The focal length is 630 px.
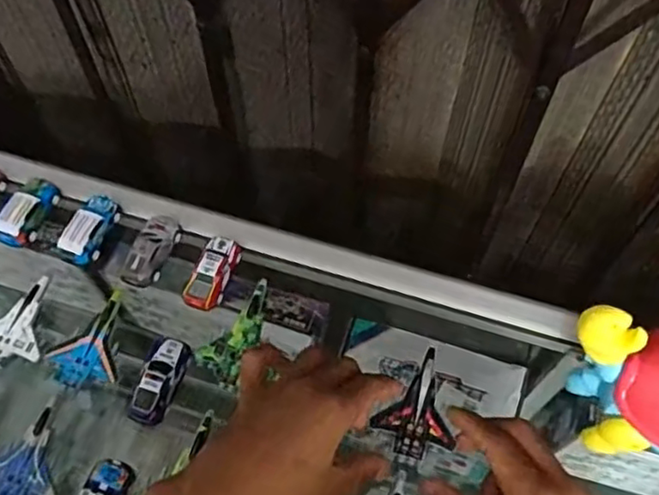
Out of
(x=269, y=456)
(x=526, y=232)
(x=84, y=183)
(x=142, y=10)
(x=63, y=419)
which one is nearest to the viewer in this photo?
(x=269, y=456)

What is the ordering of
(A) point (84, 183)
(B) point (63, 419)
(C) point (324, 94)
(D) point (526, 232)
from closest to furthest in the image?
(B) point (63, 419), (A) point (84, 183), (C) point (324, 94), (D) point (526, 232)

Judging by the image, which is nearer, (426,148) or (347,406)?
(347,406)

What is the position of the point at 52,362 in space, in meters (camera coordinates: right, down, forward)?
(-0.203, 0.084, 0.460)

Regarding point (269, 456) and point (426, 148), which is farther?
point (426, 148)

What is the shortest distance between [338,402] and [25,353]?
25.0 cm

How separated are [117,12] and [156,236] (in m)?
0.325

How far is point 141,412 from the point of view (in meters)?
0.442

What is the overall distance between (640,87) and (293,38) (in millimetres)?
368

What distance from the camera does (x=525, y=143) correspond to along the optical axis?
1.984 ft

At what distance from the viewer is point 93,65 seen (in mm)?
732

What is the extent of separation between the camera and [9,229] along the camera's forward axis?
51.5 centimetres

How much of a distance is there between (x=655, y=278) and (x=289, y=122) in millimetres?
542

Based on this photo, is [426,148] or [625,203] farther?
[426,148]

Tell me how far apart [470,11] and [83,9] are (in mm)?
406

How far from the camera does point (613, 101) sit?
2.170ft

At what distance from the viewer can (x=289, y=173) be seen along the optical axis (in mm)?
931

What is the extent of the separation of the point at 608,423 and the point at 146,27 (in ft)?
2.063

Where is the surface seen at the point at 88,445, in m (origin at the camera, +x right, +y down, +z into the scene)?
(-0.184, 0.151, 0.478)

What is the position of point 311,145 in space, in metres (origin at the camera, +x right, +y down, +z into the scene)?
(-0.026, -0.143, 0.881)

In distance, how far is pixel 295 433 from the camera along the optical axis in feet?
1.166

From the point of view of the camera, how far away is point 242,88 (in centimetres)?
72.2

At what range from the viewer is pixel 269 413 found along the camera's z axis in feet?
1.209
